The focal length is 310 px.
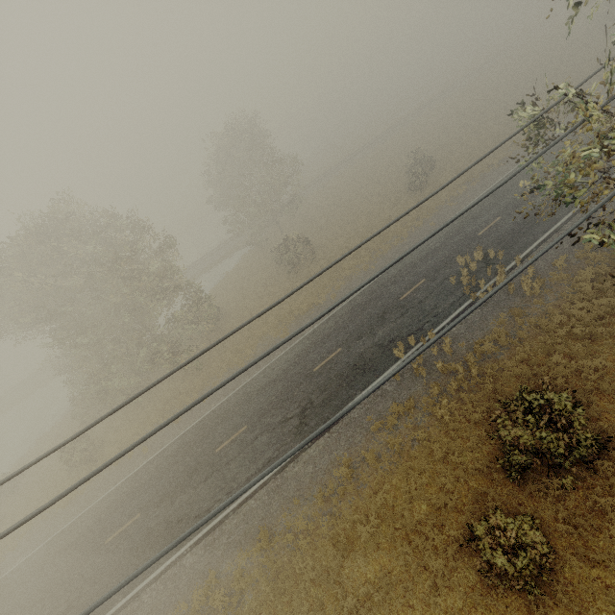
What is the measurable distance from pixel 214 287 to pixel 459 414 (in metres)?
30.5

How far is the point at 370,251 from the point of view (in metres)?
27.1

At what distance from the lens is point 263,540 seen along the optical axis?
43.0ft

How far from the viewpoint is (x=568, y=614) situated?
8.50m

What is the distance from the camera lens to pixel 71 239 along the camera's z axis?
20.3 m

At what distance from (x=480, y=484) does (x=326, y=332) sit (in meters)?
12.3

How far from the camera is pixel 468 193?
2662 centimetres

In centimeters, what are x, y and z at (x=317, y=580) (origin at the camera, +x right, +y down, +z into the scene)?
(37, 1005, 1130)

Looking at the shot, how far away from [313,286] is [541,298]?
53.7ft

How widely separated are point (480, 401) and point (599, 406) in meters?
3.91

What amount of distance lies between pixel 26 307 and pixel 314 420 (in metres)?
19.6

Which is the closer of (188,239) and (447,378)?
(447,378)

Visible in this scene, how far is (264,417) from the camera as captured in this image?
18.2m

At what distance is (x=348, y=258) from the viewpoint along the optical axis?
27.9 metres

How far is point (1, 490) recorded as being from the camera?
85.5 feet

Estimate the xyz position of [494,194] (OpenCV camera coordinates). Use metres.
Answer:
(14.76, -8.92, 24.28)

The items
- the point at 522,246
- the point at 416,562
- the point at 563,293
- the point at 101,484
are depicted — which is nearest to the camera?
the point at 416,562

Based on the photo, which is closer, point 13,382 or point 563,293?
point 563,293

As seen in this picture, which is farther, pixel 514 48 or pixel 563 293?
pixel 514 48

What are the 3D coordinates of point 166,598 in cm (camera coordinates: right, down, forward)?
(-621, 1283, 1357)

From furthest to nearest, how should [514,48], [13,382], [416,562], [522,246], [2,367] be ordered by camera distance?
[2,367]
[514,48]
[13,382]
[522,246]
[416,562]
